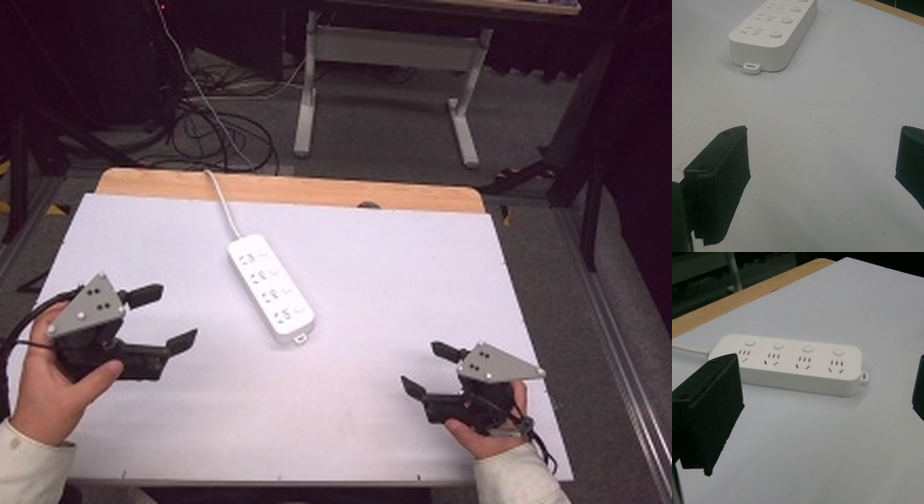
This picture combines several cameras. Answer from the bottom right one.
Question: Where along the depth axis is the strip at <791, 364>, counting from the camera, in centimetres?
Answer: 29.7

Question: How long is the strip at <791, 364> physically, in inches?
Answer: 8.6

